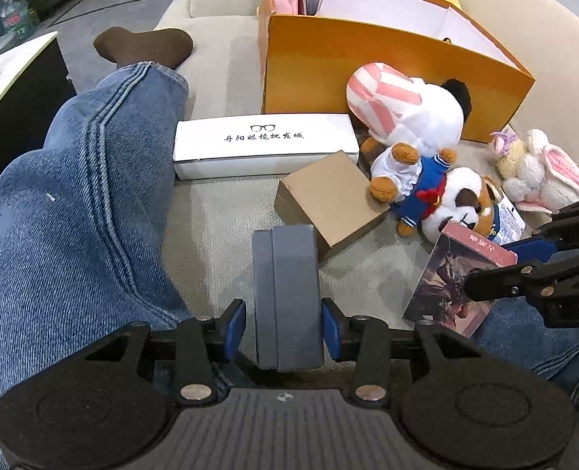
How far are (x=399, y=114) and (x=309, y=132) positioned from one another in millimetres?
79

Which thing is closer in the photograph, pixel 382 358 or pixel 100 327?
pixel 382 358

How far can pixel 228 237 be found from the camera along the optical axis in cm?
22.7

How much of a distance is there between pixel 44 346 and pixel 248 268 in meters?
0.153

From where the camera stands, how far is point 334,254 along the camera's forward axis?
8.77 inches

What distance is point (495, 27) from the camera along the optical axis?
0.385 meters

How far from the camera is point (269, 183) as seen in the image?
25.2 centimetres

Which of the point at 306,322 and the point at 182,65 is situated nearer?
the point at 306,322

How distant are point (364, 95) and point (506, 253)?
149 mm

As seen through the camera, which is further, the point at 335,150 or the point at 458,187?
the point at 335,150

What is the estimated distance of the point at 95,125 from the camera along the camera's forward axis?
0.133 meters

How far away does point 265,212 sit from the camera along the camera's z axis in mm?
240

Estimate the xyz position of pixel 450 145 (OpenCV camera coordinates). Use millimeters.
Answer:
(133, -74, 213)

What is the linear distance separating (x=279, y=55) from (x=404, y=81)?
100mm

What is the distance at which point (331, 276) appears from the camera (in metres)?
0.222

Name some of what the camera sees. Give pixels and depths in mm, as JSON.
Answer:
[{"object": "grey box", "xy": [287, 296], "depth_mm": 140}, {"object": "orange bag", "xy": [316, 65], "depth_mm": 219}]

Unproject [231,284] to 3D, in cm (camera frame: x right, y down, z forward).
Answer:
(-4.2, 3.6, 21.2)

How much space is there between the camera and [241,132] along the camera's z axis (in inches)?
9.44
